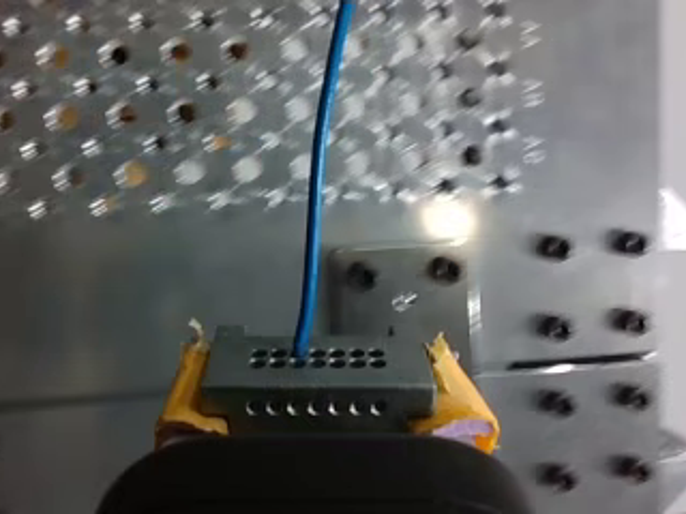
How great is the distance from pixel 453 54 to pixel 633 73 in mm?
67

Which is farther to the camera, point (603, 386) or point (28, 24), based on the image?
point (603, 386)

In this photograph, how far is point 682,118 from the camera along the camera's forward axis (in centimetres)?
26.8

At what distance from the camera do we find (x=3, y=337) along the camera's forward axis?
217 millimetres

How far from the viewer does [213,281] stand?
22.6cm

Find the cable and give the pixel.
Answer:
(311, 193)

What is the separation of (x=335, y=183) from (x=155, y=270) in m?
0.070

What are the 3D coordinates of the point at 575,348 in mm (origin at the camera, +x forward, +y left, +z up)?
(249, -88, -35)

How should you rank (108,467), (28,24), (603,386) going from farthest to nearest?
(603,386) > (108,467) > (28,24)

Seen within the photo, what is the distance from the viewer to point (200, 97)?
8.60 inches

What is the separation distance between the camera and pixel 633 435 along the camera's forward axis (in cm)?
25.6

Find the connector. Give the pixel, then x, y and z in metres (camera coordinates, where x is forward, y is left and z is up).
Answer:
(316,371), at (0.116, 0.005, -0.021)

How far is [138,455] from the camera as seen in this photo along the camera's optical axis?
22.9 cm

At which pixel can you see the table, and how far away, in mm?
(11, 266), 215 mm

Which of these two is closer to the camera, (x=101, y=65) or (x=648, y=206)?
(x=101, y=65)

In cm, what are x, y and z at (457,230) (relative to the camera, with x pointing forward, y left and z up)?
(23.8, -4.2, 1.0)

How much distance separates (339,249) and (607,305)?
0.104 metres

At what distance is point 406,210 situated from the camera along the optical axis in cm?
23.4

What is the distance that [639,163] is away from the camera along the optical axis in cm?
24.5

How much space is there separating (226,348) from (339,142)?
12.1 cm
